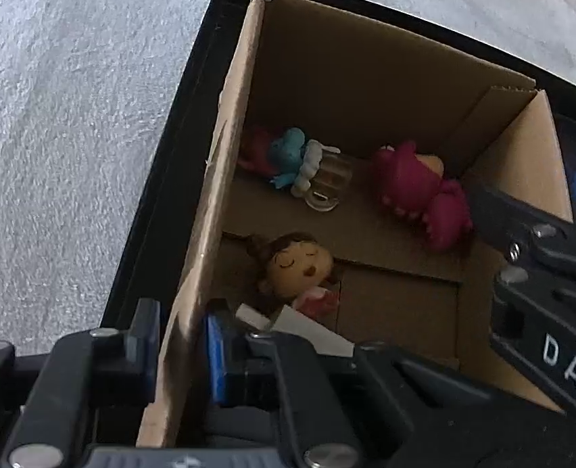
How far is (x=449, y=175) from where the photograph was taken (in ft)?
0.930

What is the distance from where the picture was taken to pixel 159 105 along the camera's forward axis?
0.901 feet

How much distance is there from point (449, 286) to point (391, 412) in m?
0.198

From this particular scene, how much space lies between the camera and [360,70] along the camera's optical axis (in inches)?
8.98

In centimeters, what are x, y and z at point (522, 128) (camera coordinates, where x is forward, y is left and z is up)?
(23.0, -12.0, 4.9)

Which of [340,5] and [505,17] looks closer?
[340,5]

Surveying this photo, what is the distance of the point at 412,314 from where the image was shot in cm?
25.3

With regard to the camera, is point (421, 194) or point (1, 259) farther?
point (421, 194)

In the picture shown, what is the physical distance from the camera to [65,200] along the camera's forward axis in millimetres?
233

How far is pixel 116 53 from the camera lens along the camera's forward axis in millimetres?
285

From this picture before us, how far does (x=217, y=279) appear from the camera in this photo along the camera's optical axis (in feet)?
0.758

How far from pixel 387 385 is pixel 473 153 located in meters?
0.211

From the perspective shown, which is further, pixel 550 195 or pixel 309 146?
pixel 309 146

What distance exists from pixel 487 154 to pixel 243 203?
136 millimetres

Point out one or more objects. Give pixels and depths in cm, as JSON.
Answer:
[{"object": "black tray", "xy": [182, 117], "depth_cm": 26.0}, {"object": "open cardboard box", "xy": [360, 56], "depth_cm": 22.1}]

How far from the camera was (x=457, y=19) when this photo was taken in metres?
0.410

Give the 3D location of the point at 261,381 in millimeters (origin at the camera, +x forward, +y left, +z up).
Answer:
(98, 5, -29)

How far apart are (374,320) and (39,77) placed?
0.231m
